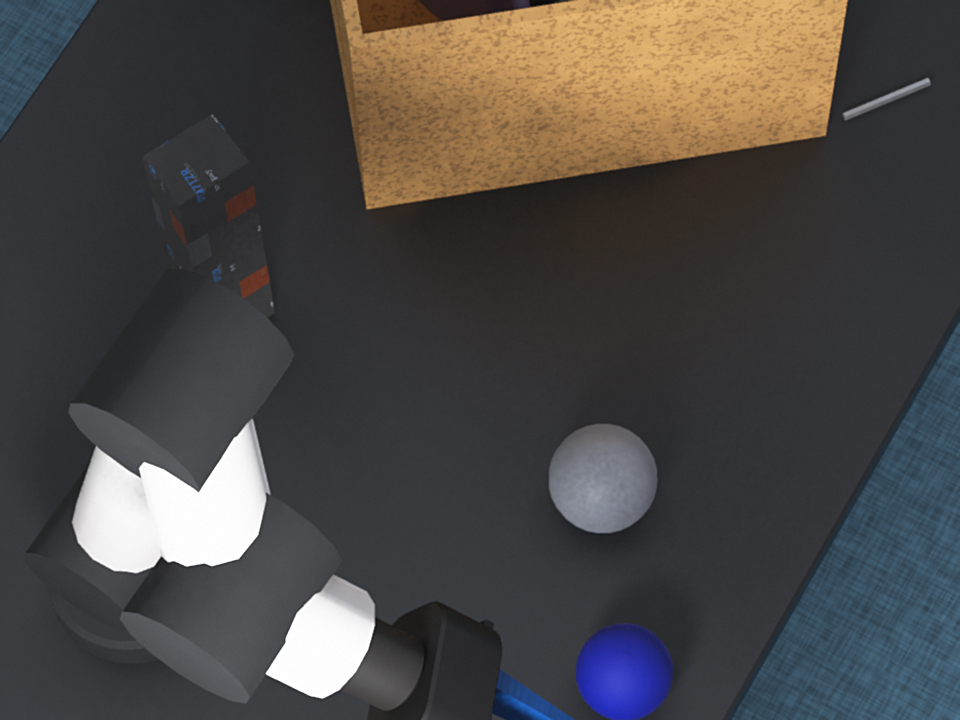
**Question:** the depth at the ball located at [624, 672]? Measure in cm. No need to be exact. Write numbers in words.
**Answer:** Two hundred seventeen centimetres.

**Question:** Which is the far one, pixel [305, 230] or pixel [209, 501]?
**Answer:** Pixel [305, 230].

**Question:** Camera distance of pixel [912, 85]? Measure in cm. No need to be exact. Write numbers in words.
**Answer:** Two hundred thirty-seven centimetres.

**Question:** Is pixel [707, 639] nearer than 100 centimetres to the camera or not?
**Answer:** No.

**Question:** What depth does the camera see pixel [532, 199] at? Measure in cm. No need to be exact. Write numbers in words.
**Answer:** Two hundred thirty-five centimetres.

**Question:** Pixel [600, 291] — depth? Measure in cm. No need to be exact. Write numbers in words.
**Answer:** Two hundred thirty-two centimetres.

